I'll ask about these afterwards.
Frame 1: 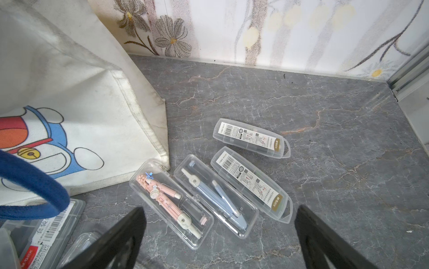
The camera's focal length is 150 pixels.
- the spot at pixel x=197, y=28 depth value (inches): 14.8
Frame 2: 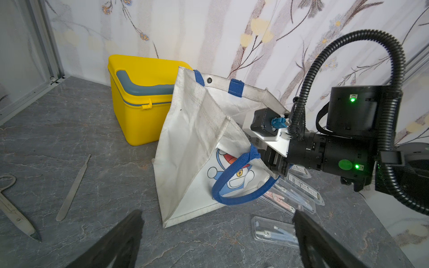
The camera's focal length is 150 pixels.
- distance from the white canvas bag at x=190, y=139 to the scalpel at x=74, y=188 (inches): 9.1
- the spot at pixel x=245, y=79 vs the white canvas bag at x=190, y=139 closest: white canvas bag at x=190, y=139
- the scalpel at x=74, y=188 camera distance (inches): 10.6
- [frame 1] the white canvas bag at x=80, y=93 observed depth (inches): 5.3
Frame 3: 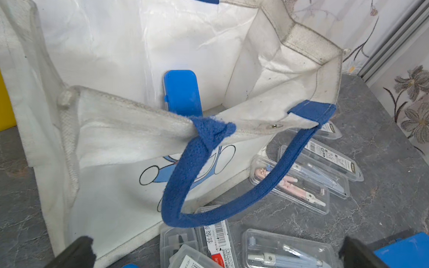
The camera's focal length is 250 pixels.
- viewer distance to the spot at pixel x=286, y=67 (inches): 11.7
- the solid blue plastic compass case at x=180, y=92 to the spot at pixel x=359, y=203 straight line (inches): 14.4
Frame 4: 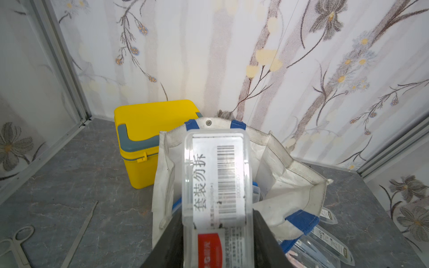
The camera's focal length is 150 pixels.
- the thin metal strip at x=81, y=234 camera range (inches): 11.8
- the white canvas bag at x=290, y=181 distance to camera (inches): 12.2
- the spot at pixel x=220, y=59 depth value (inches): 17.2
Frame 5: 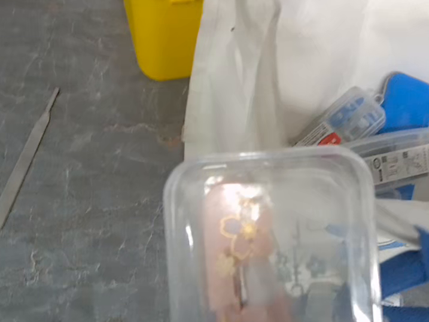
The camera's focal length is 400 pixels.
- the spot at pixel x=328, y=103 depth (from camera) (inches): 13.9
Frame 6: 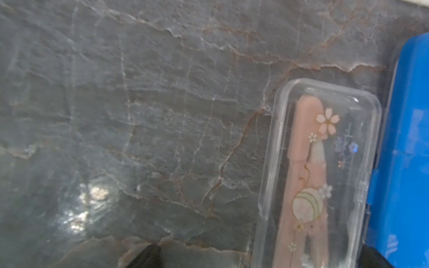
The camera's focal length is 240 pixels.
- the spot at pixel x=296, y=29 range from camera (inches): 3.9
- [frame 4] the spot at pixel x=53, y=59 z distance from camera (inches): 16.0
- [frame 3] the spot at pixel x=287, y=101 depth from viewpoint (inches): 10.0
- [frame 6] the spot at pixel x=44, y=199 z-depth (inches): 4.0
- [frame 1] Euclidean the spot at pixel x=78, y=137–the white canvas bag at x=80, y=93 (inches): 2.8
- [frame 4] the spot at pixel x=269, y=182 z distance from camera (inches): 13.8
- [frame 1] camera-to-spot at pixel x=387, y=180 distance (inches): 10.2
